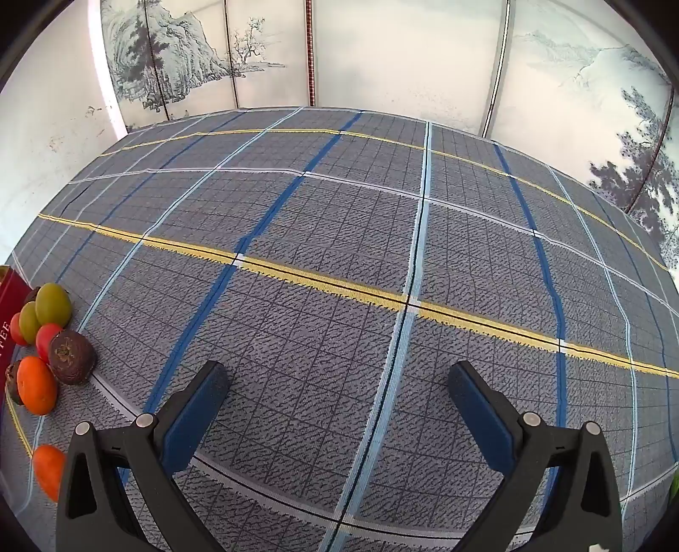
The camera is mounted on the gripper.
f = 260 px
I'd like the distance from the camera to the spot at 451,142. [mm]

276 millimetres, roughly.

The spot at 506,407 — depth? [mm]

About 67 millimetres from the camera.

Find the distance between the spot at 137,391 and the camera. [mm]

101 millimetres.

Is the spot at 224,418 farther from the camera than the spot at 475,122? (yes/no)

no

Range to the spot at 343,359? [mm]

Depth: 117 millimetres.

How far away from the viewer does the spot at 350,502 sit? [mm]

I'd say 78 millimetres.

